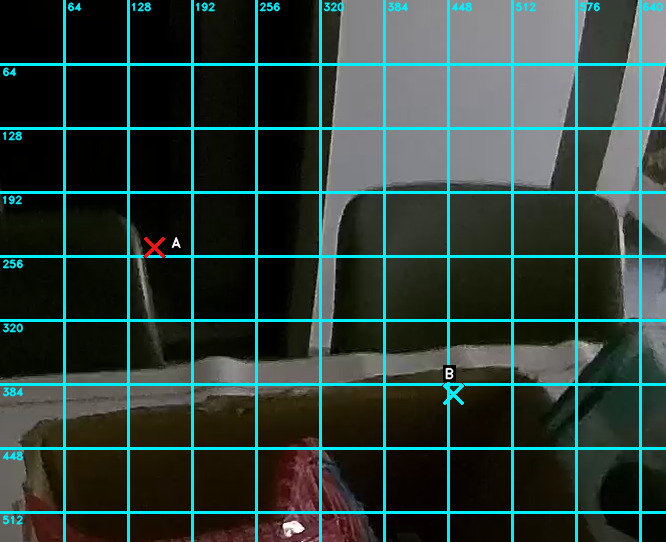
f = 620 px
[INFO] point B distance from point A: 132 centimeters
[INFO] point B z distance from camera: 29 centimeters
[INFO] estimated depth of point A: 150 centimeters
